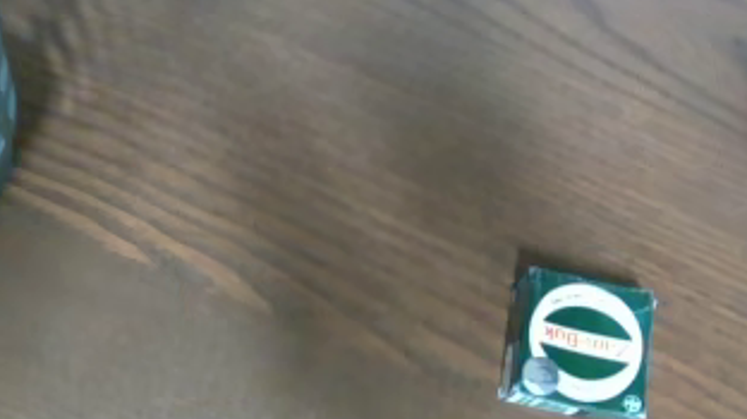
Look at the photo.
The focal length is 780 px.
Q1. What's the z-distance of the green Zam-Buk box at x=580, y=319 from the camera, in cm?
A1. 36.6

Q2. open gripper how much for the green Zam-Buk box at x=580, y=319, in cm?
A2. 6.5

